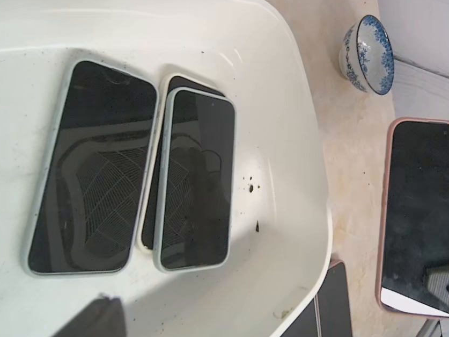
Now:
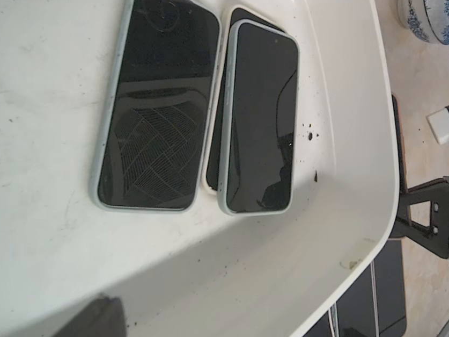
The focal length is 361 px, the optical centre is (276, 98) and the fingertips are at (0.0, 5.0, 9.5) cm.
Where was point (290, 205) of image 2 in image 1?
[227, 258]
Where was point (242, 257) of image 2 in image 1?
[180, 312]
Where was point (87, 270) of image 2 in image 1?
out of view
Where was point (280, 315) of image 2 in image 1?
out of view
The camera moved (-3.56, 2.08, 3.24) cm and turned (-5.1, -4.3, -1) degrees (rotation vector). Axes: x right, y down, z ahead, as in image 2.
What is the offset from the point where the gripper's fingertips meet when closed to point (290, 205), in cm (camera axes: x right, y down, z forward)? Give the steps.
In image 1: (227, 258)
Lens distortion: small
With the camera's turn undone = (227, 258) rotated by (5.1, 4.3, 1) degrees = (253, 219)
Parallax in x = 253 - 290 = -37 px
Pixels from centre = 253 - 276 = -23 px
Depth = (focal length * move right - pixels from centre * move ahead) / parallax = (361 * (-3.56) - (-23) * 3.24) / (-37) = (-1285.16 - (-74.52)) / (-37) = -1210.64 / (-37) = 32.7 cm
Right of the camera ~ 1.3 cm
Down from the camera ~ 9.0 cm
Offset = (right, down, depth) - fingertips = (1.3, 9.0, 32.7) - (0.0, 5.0, 9.5) = (1.3, 4.0, 23.2) cm
Between the fingers? no
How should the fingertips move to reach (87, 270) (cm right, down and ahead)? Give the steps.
In image 1: out of view, so can't triangulate
Estimated depth ~ 22.4 cm
Right of the camera ~ -11.8 cm
Down from the camera ~ 10.0 cm
Offset = (right, down, depth) - fingertips = (-11.8, 10.0, 22.4) - (0.0, 5.0, 9.5) = (-11.8, 5.0, 12.9) cm
Between the fingers? no
